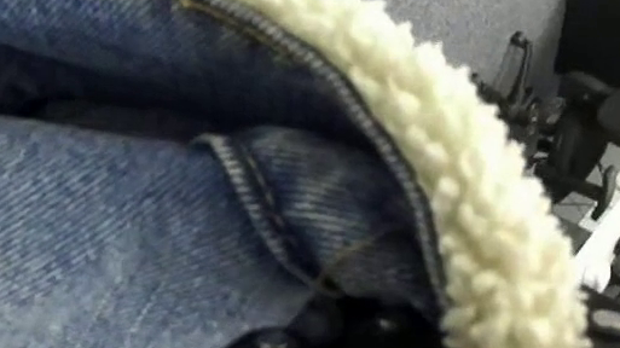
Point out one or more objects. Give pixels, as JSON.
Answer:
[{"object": "cream fleece collar", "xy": [448, 148]}]

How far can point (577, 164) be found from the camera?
3.462 meters

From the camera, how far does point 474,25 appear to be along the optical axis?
3347 mm

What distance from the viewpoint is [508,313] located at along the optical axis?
4.49 inches

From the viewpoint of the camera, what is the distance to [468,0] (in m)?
3.185

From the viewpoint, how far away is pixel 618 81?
3895mm
